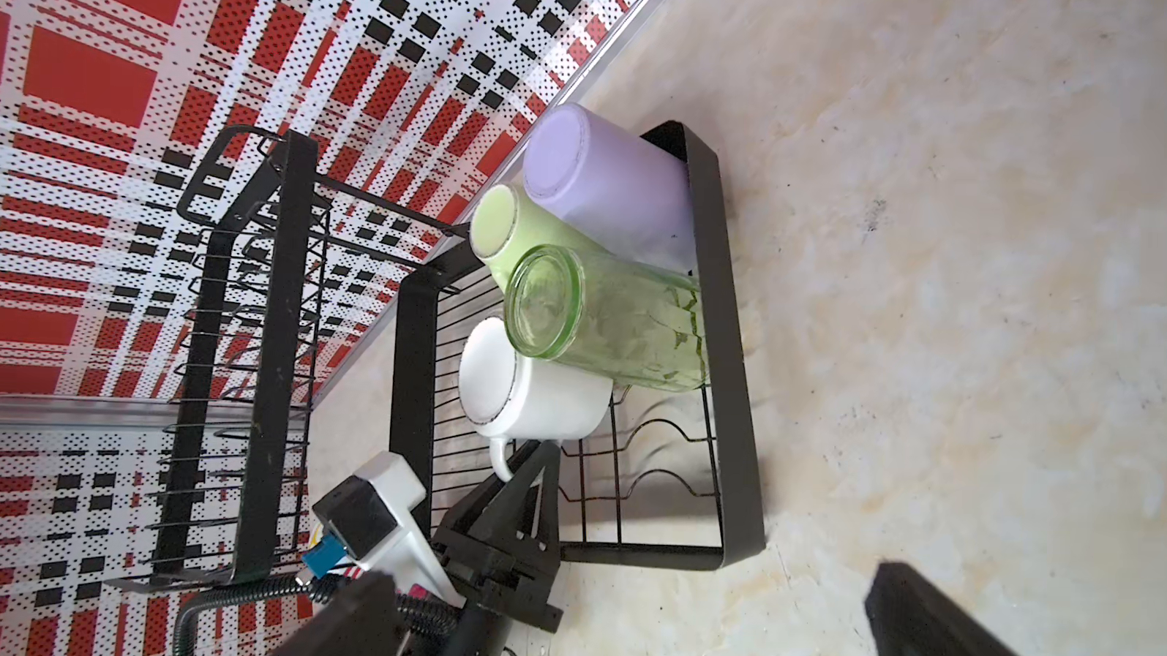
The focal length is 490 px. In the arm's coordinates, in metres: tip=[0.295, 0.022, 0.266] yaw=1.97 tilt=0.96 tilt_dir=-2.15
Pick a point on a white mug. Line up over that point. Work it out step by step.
White mug: pixel (525, 397)
Where the gripper would land: (909, 528)
Offset right in the picture ≈ -0.187 m
Offset up in the picture ≈ 0.074 m
Picture right, in the arm's axes = (cos(yaw), sin(yaw)) = (cos(1.97), sin(1.97)) = (-0.389, 0.921)
Picture up, in the arm's axes = (-sin(yaw), cos(yaw)) = (-0.921, -0.389)
Move = offset right * picture right + offset up * picture up = -0.187 * (-0.389, 0.921) + 0.074 * (-0.921, -0.389) = (0.005, -0.201) m
Target = tip + move = (0.295, 0.022) + (0.005, -0.201) = (0.300, -0.179) m
Distance to move = sqrt(0.005^2 + (-0.201)^2) = 0.201 m
Lined up before the move (within 0.02 m)? 0.201 >= 0.02, so no
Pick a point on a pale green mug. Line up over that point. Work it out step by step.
Pale green mug: pixel (511, 226)
Where the gripper would land: (909, 528)
Offset right in the picture ≈ -0.212 m
Offset up in the picture ≈ 0.195 m
Picture right, in the arm's axes = (cos(yaw), sin(yaw)) = (cos(1.97), sin(1.97)) = (-0.389, 0.921)
Picture up, in the arm's axes = (-sin(yaw), cos(yaw)) = (-0.921, -0.389)
Move = offset right * picture right + offset up * picture up = -0.212 * (-0.389, 0.921) + 0.195 * (-0.921, -0.389) = (-0.097, -0.271) m
Target = tip + move = (0.295, 0.022) + (-0.097, -0.271) = (0.198, -0.249) m
Distance to move = sqrt((-0.097)^2 + (-0.271)^2) = 0.288 m
Lined up before the move (within 0.02 m)? 0.288 >= 0.02, so no
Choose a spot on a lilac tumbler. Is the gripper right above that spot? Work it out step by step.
Lilac tumbler: pixel (598, 178)
Where the gripper would land: (909, 528)
Offset right in the picture ≈ -0.111 m
Offset up in the picture ≈ 0.186 m
Picture right, in the arm's axes = (cos(yaw), sin(yaw)) = (cos(1.97), sin(1.97)) = (-0.389, 0.921)
Picture up, in the arm's axes = (-sin(yaw), cos(yaw)) = (-0.921, -0.389)
Move = offset right * picture right + offset up * picture up = -0.111 * (-0.389, 0.921) + 0.186 * (-0.921, -0.389) = (-0.128, -0.175) m
Target = tip + move = (0.295, 0.022) + (-0.128, -0.175) = (0.167, -0.153) m
Distance to move = sqrt((-0.128)^2 + (-0.175)^2) = 0.217 m
Lined up (within 0.02 m)? 0.217 >= 0.02, so no
